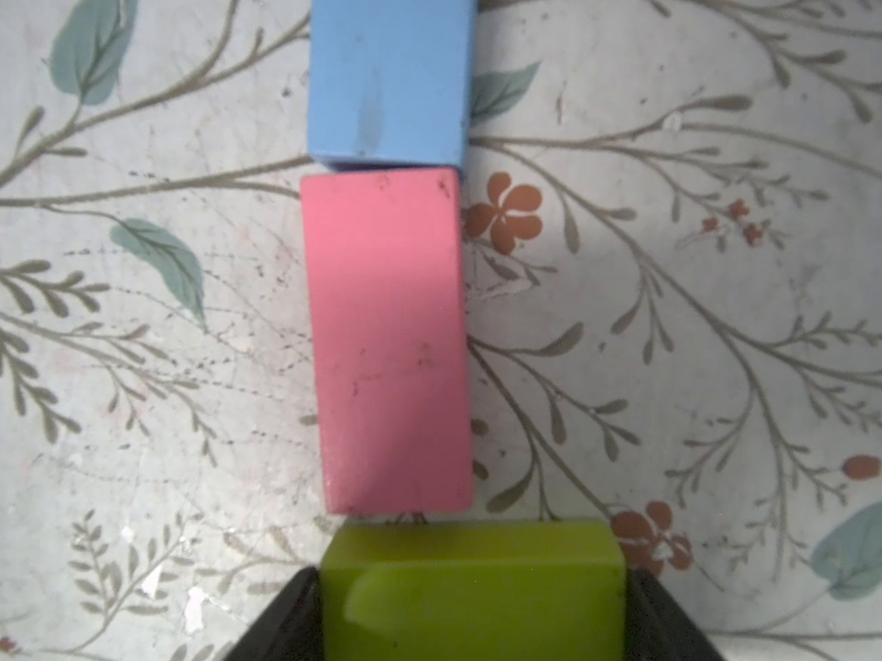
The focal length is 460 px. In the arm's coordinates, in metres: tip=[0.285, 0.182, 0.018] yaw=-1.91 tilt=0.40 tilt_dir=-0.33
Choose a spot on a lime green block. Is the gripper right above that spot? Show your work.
Lime green block: pixel (471, 619)
Spot straight below the gripper: (481, 594)
Gap right in the image ≈ -0.002 m
Gap up in the image ≈ -0.001 m
Image right, in the arm's axes = (cos(yaw), sin(yaw)) = (cos(-1.91), sin(-1.91)) = (-0.333, -0.943)
Image up, in the arm's axes = (-sin(yaw), cos(yaw)) = (0.943, -0.333)
Move = gap right × image right + gap up × image up = -0.002 × (-0.333, -0.943) + (-0.001) × (0.943, -0.333) = (0.000, 0.002) m
New position = tip + move = (0.285, 0.182) + (0.000, 0.002) = (0.285, 0.184) m
Length of the move = √(0.000² + 0.002²) = 0.002 m
Lined up (within 0.02 m)? 0.002 < 0.02, so yes
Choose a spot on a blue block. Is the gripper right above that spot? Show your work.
Blue block: pixel (389, 51)
Spot straight below the gripper: (481, 594)
Gap right in the image ≈ -0.017 m
Gap up in the image ≈ 0.098 m
Image right, in the arm's axes = (cos(yaw), sin(yaw)) = (cos(-1.91), sin(-1.91)) = (-0.333, -0.943)
Image up, in the arm's axes = (-sin(yaw), cos(yaw)) = (0.943, -0.333)
Move = gap right × image right + gap up × image up = -0.017 × (-0.333, -0.943) + 0.098 × (0.943, -0.333) = (0.098, -0.017) m
New position = tip + move = (0.285, 0.182) + (0.098, -0.017) = (0.383, 0.165) m
Length of the move = √(0.098² + (-0.017)²) = 0.099 m
Lined up (within 0.02 m)? 0.099 ≥ 0.02, so no
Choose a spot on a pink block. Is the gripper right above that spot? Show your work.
Pink block: pixel (389, 343)
Spot straight below the gripper: (481, 594)
Gap right in the image ≈ -0.017 m
Gap up in the image ≈ 0.049 m
Image right, in the arm's axes = (cos(yaw), sin(yaw)) = (cos(-1.91), sin(-1.91)) = (-0.333, -0.943)
Image up, in the arm's axes = (-sin(yaw), cos(yaw)) = (0.943, -0.333)
Move = gap right × image right + gap up × image up = -0.017 × (-0.333, -0.943) + 0.049 × (0.943, -0.333) = (0.052, 0.000) m
New position = tip + move = (0.285, 0.182) + (0.052, 0.000) = (0.337, 0.182) m
Length of the move = √(0.052² + 0.000²) = 0.052 m
Lined up (within 0.02 m)? 0.052 ≥ 0.02, so no
